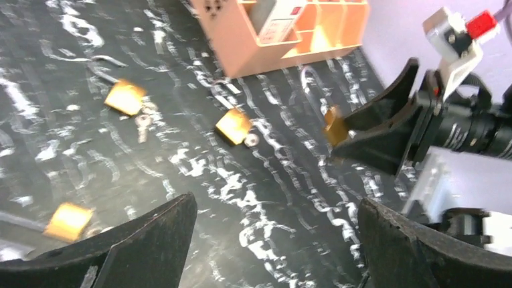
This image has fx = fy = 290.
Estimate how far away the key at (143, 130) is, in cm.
35.2
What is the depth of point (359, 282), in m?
0.489
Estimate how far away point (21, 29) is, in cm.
29.4
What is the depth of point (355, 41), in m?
0.605
